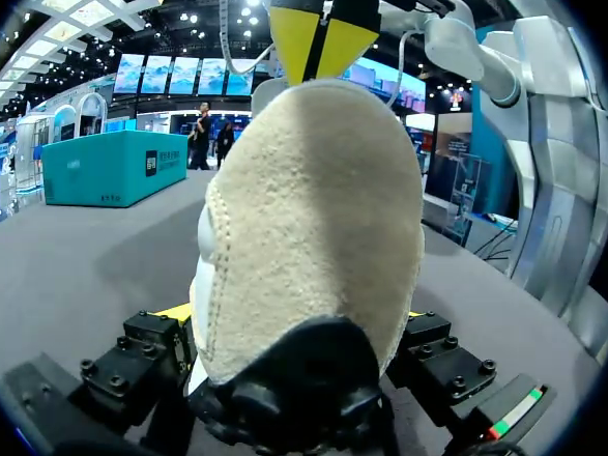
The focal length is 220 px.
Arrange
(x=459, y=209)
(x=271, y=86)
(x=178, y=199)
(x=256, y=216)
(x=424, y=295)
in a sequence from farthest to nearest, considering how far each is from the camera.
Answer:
(x=459, y=209) > (x=178, y=199) > (x=424, y=295) > (x=271, y=86) > (x=256, y=216)

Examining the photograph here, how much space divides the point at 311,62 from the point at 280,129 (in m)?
0.044

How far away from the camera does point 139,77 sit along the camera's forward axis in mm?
3468

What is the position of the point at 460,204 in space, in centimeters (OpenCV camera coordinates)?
(175.4, -25.3, 199.3)

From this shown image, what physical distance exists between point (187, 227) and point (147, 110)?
6175mm

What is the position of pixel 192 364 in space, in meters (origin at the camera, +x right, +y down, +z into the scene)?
(-0.047, 0.059, 0.072)

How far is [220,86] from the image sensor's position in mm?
4296

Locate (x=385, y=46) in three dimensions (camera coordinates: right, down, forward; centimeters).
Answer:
(182.0, -391.7, 327.3)

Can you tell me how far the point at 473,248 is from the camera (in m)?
0.885

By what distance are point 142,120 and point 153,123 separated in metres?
0.396

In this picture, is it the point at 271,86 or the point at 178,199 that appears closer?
the point at 271,86

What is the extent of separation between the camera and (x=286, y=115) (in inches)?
1.90

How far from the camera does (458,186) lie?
1.958 meters

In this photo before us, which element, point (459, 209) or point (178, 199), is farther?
point (459, 209)

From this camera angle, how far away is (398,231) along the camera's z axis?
0.053 metres

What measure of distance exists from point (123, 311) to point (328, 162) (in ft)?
0.534

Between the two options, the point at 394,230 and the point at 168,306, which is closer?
the point at 394,230

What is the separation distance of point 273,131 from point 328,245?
30 mm

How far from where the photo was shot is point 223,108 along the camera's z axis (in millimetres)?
4582

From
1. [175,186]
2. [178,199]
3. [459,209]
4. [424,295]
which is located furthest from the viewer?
[459,209]

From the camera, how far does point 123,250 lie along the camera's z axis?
0.585ft

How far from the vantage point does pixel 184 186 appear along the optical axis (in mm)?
508

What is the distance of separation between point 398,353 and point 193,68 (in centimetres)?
622.7
